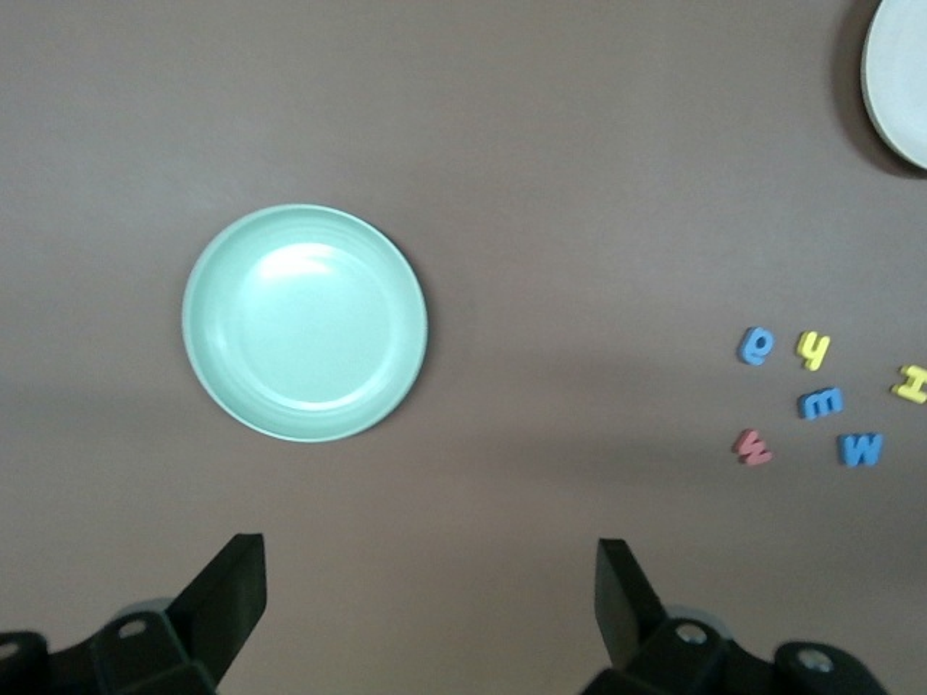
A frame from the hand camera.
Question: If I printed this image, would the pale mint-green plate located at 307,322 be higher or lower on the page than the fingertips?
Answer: higher

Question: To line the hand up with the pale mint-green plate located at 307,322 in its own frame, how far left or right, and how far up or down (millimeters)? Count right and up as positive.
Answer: (-130, 61)

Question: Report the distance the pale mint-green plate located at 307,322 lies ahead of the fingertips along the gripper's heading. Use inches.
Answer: 13

